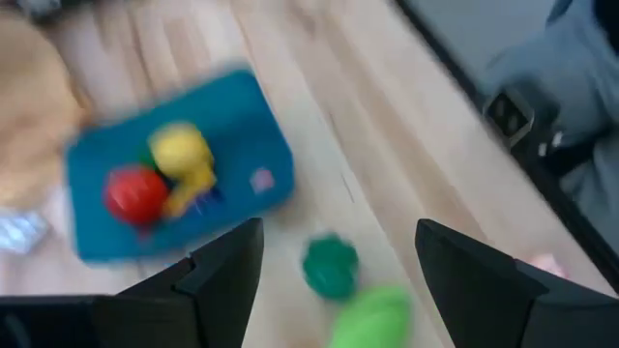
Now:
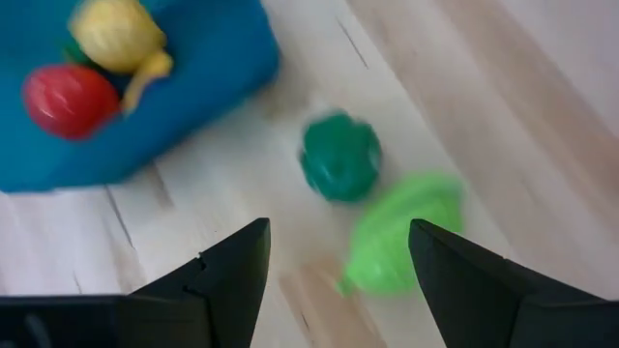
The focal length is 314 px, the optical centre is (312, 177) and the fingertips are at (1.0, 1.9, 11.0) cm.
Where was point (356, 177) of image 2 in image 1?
[341, 284]
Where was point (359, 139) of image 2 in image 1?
[345, 258]
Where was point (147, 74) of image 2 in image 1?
[195, 185]
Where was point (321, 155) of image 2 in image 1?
[318, 264]
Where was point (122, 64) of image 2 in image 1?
[178, 174]
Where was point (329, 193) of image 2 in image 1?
[323, 292]
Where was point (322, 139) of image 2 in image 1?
[321, 255]
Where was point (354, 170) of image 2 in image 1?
[338, 277]
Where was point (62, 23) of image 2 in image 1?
[143, 139]
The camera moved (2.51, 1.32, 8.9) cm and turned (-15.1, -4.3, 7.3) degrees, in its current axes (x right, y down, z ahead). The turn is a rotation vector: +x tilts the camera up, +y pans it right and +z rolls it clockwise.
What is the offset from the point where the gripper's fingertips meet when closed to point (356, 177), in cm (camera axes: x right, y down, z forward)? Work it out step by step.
Same point in image 1: (341, 284)
Lens distortion: small
Without the rotation = (341, 284) rotated by (15.1, 4.3, -7.3) degrees = (371, 192)
Disparity in x = 371 - 356 = 15 px
Pixels from centre = 371 - 312 = 59 px
Depth = (focal length * move right - pixels from centre * move ahead) / disparity = (314 * 2.51 - 59 * 8.9) / 15 = (788.14 - 525.1) / 15 = 263.04 / 15 = 17.5 cm
Right of the camera = (x - centre x) * depth / focal length = (356 - 312) * 17.5 / 314 = 2.5 cm
Down from the camera = (y - centre y) * depth / focal length = (177 - 177) * 17.5 / 314 = 0.0 cm
From the fingertips = (right, down, depth) - fingertips = (2.5, 0.0, 17.5) - (1.0, 1.9, 11.0) = (1.5, -1.9, 6.5) cm
Between the fingers? no
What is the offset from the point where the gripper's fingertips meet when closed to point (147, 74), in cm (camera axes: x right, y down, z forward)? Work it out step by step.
Same point in image 1: (195, 185)
Lens distortion: small
Without the rotation = (195, 185) rotated by (15.1, 4.3, -7.3) degrees = (216, 115)
Disparity in x = 216 - 147 = 69 px
Pixels from centre = 216 - 312 = -96 px
Depth = (focal length * move right - pixels from centre * move ahead) / disparity = (314 * 2.51 - (-96) * 8.9) / 69 = (788.14 - (-854.4)) / 69 = 1642.54 / 69 = 23.8 cm
Right of the camera = (x - centre x) * depth / focal length = (147 - 312) * 23.8 / 314 = -12.5 cm
Down from the camera = (y - centre y) * depth / focal length = (74 - 177) * 23.8 / 314 = -7.8 cm
From the fingertips = (right, down, depth) - fingertips = (-12.5, -7.8, 23.8) - (1.0, 1.9, 11.0) = (-13.5, -9.7, 12.8) cm
Between the fingers? no
